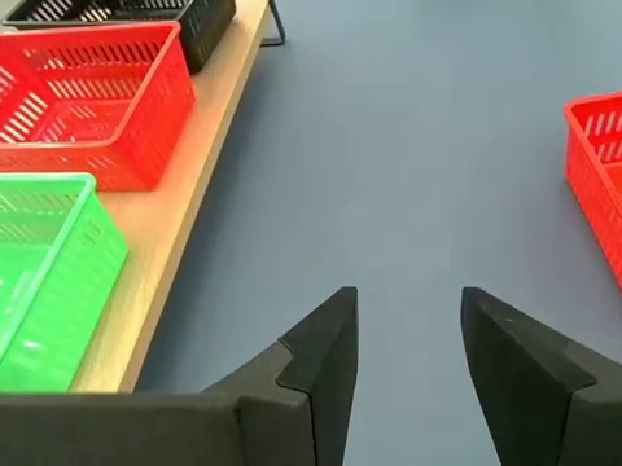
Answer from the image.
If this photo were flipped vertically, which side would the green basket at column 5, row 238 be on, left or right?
left
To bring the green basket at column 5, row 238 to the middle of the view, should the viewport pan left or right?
left
